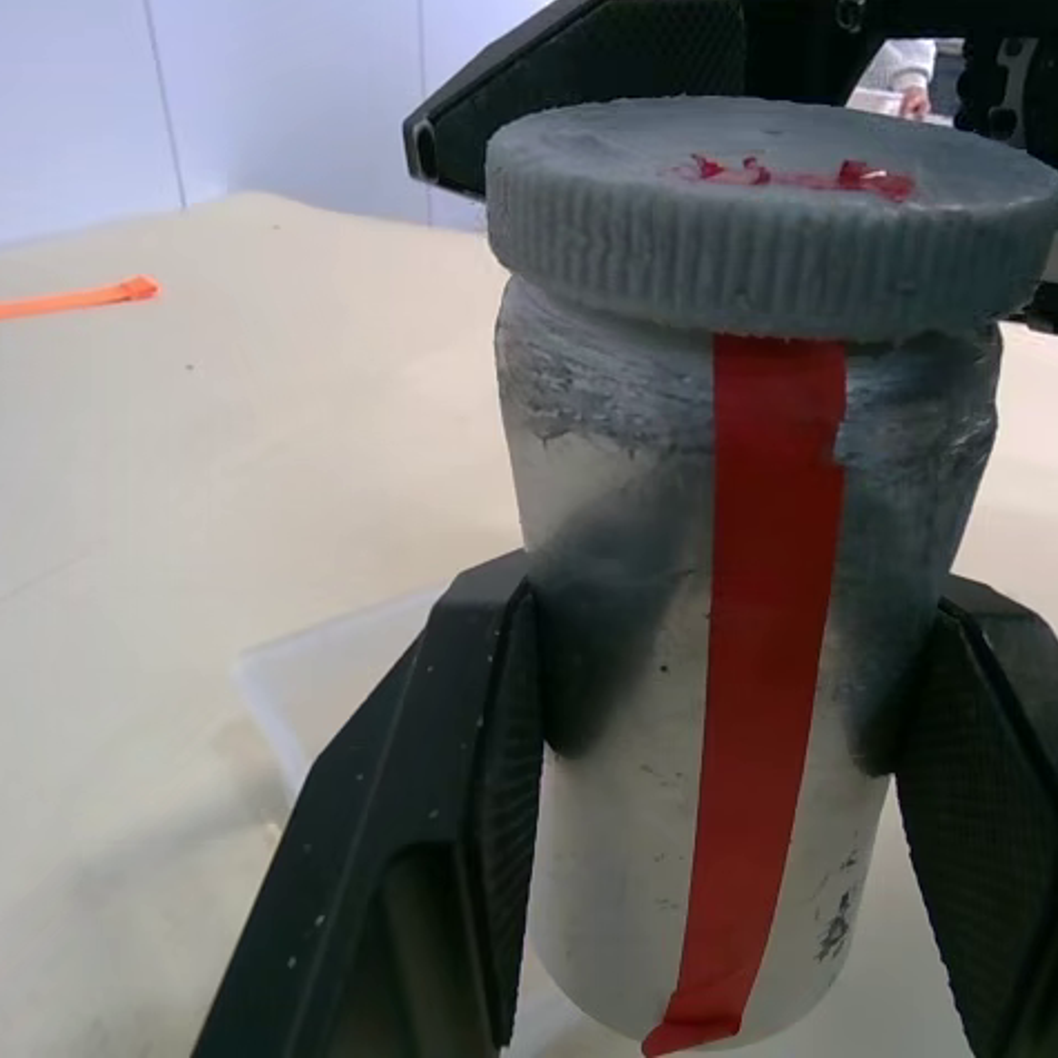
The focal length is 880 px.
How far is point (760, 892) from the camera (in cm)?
8.5
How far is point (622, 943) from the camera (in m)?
0.091
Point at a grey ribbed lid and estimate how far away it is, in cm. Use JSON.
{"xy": [709, 212], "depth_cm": 5.8}
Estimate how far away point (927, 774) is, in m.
0.082
